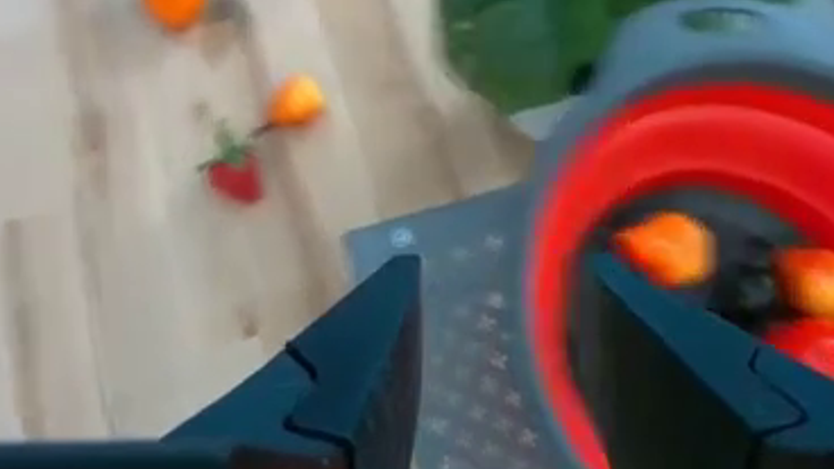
If this image were displayed normally, would the part of the round red bowl at pixel [758, 139] show up on the left or right half?
[a] right
[b] left
-> a
Shifting the gripper to the camera's left: is that moving closer to the strawberry at pixel [234, 175]?
[a] no
[b] yes
-> b
